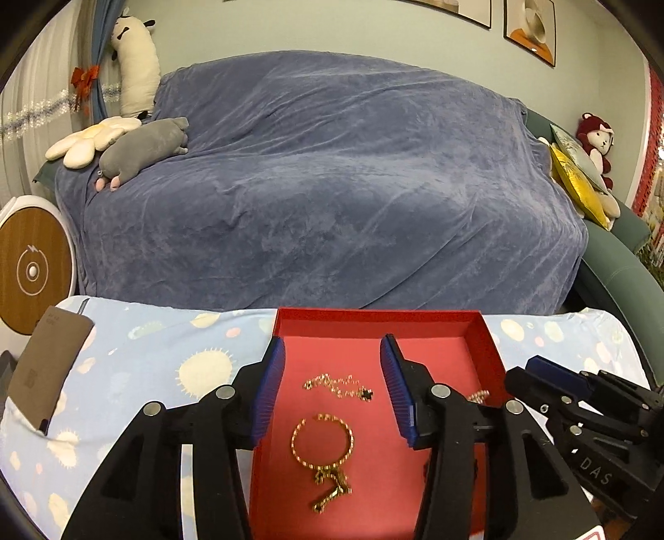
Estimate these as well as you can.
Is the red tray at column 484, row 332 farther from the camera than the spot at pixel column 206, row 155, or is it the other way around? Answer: The spot at pixel column 206, row 155.
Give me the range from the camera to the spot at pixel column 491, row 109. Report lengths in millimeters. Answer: 950mm.
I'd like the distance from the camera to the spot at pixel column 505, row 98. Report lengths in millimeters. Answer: 961mm.
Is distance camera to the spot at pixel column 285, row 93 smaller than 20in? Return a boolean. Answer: False
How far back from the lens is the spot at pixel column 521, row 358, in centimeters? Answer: 28.0cm.
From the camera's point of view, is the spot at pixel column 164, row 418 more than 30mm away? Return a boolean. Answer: True
